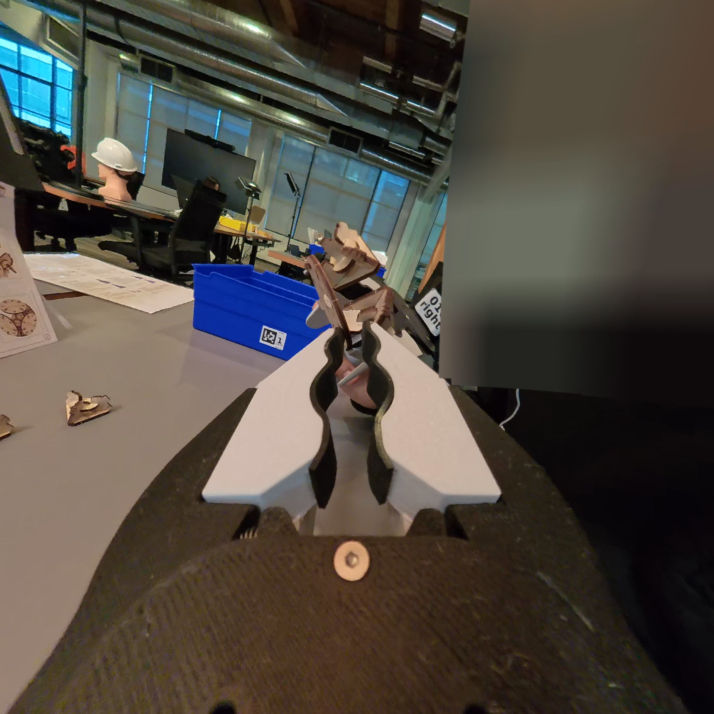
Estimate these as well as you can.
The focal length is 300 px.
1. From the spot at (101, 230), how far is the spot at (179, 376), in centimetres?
267.7cm.
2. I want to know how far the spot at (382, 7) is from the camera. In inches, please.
114.7in.
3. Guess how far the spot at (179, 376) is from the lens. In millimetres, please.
349mm.
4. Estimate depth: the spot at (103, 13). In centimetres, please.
390.5cm.
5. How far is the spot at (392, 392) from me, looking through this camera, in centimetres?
9.2cm.
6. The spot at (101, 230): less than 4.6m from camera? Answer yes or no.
Yes.
